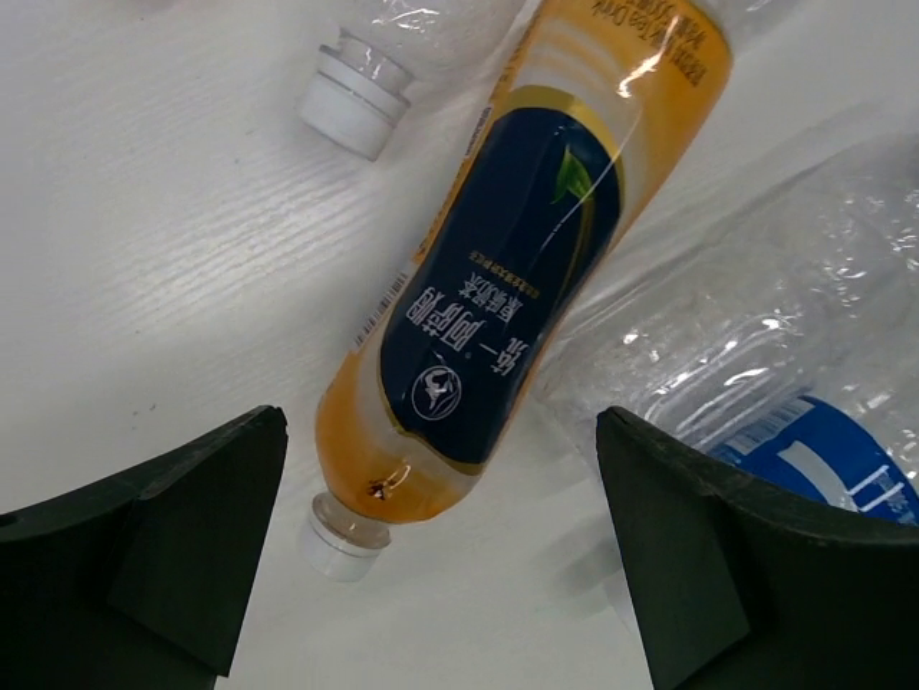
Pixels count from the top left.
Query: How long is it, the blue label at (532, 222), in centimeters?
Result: 10.5 cm
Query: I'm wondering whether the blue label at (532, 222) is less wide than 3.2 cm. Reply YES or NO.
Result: NO
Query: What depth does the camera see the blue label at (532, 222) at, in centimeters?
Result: 16.7 cm
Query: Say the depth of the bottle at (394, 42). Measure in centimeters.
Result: 18.6 cm
